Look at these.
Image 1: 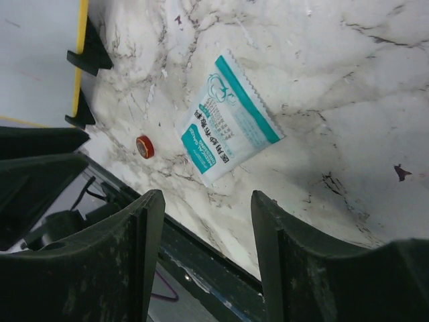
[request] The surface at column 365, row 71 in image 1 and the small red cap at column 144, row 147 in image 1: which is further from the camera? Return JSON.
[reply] {"value": "small red cap at column 144, row 147 in image 1"}
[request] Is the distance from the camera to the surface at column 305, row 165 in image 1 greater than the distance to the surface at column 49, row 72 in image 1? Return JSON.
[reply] {"value": false}
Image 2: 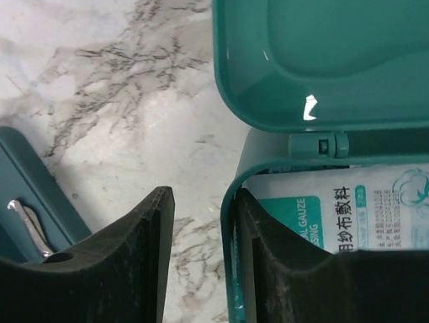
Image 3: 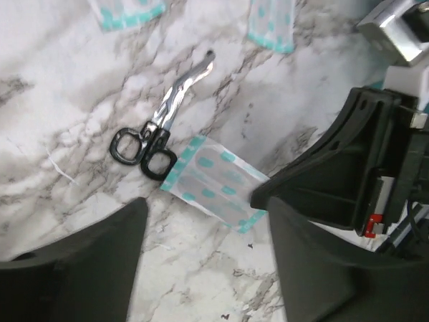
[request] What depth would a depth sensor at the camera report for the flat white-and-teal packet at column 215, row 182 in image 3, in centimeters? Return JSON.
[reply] {"value_cm": 23.4}
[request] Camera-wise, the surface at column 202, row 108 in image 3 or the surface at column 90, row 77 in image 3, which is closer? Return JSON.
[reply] {"value": "surface at column 90, row 77 in image 3"}
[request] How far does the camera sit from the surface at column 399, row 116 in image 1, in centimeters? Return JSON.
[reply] {"value_cm": 9.9}
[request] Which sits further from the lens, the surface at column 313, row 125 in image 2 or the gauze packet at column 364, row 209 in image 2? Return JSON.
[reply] {"value": "gauze packet at column 364, row 209 in image 2"}
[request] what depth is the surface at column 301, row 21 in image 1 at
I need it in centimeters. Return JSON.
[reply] {"value_cm": 11.2}
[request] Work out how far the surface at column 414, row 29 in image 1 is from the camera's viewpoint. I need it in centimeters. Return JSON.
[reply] {"value_cm": 8.6}
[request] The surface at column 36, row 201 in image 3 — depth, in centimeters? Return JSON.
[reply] {"value_cm": 22.5}
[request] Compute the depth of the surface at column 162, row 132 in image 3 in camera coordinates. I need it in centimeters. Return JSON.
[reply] {"value_cm": 26.6}
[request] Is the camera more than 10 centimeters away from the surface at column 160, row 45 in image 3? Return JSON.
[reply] {"value": true}
